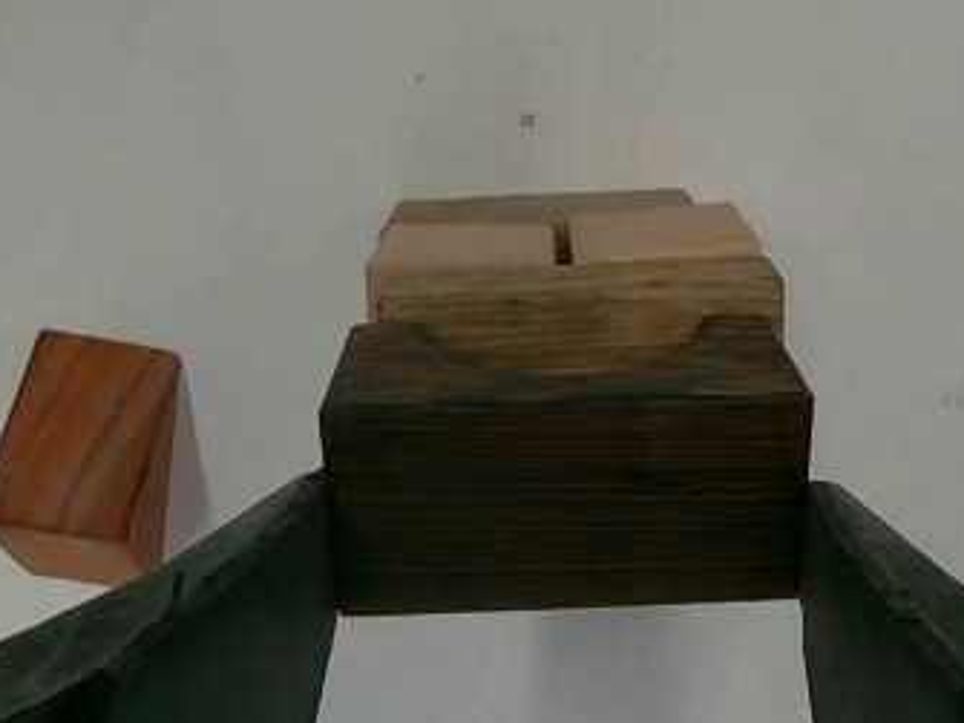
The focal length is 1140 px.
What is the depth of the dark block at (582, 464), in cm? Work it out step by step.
True size: about 5.8 cm
Endpoints: (327, 471), (808, 459)
Size in the image = sqrt((808 - 327)^2 + (471 - 459)^2) = 481 px
Distance from the camera = focal length * true size / size in the image = 1140 * 5.8 / 481 = 13.7 cm
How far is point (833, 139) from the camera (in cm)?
23.2
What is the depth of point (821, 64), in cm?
22.7
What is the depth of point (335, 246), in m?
0.234
